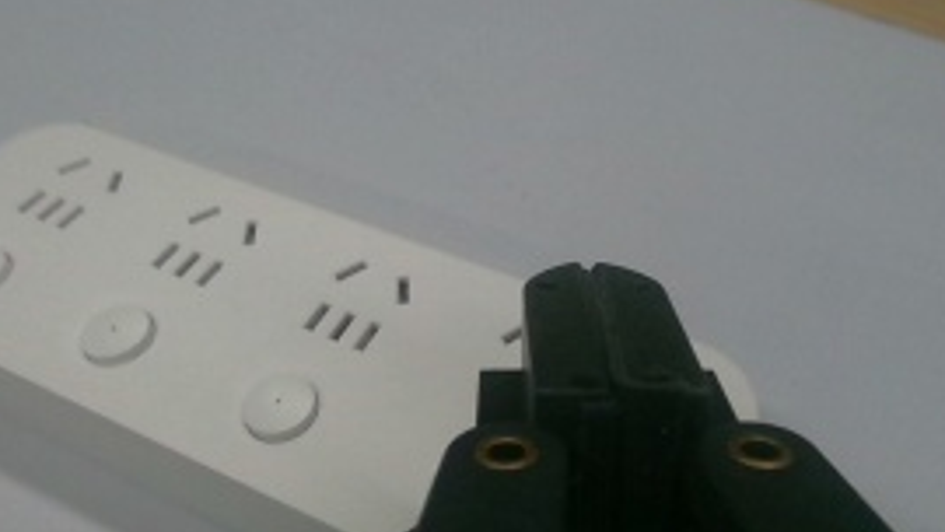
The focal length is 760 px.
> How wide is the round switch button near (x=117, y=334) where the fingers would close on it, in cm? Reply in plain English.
The estimated width of the round switch button near (x=117, y=334) is 1.5 cm.
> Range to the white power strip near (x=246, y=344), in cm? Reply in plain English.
The depth of the white power strip near (x=246, y=344) is 16.3 cm.
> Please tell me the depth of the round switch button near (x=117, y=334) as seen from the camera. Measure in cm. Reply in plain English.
The depth of the round switch button near (x=117, y=334) is 16.2 cm.
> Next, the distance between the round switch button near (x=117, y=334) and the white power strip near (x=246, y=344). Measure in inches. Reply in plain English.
A straight line from the round switch button near (x=117, y=334) to the white power strip near (x=246, y=344) would be 1.1 in long.
